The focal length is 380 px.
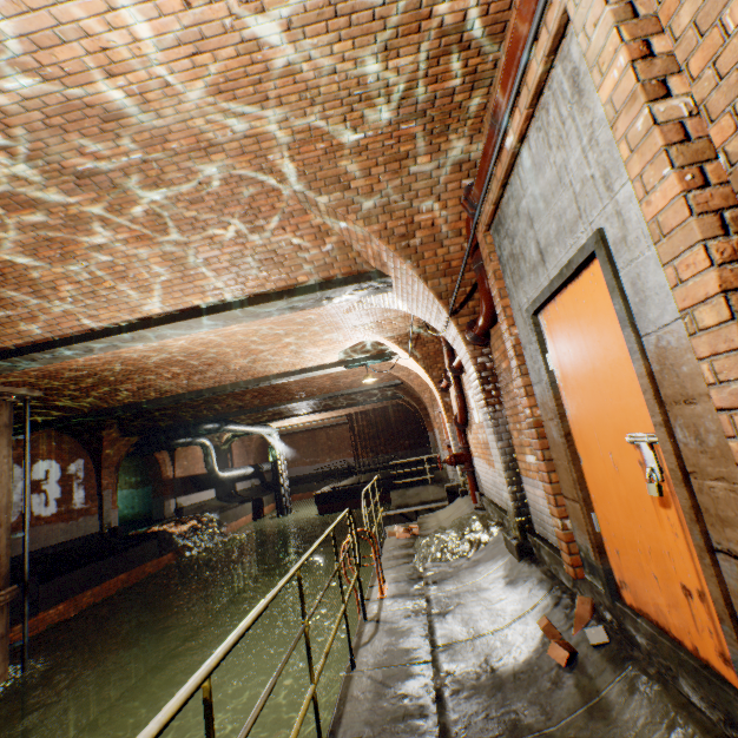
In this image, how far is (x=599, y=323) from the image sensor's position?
2191 millimetres

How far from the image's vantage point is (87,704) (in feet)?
36.5

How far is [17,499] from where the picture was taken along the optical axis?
12.4 metres

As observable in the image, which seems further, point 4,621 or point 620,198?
point 4,621

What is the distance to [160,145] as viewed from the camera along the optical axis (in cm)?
314

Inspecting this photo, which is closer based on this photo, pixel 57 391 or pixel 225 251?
pixel 225 251

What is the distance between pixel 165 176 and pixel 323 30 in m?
1.92

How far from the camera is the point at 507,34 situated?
2726 mm

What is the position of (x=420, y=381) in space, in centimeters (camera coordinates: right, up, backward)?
(195, -47, -1443)

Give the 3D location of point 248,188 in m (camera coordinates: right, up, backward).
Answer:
(-1.22, 1.83, -3.79)

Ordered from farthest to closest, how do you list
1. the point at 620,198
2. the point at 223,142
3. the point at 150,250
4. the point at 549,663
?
the point at 150,250
the point at 223,142
the point at 549,663
the point at 620,198

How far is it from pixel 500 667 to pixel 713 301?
10.2 ft

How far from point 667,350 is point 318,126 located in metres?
3.10

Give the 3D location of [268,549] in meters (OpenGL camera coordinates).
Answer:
(-6.83, -12.21, -25.52)

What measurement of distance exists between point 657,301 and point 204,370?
9.68 m

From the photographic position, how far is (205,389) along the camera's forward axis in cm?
1059

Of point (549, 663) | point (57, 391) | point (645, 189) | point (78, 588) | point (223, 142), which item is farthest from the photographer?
point (78, 588)

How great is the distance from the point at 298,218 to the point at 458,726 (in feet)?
15.4

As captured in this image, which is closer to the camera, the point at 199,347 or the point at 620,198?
the point at 620,198

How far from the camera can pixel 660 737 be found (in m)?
1.90

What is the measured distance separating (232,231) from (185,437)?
16.7m

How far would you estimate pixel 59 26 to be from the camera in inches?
84.2

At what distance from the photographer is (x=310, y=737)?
10358 millimetres
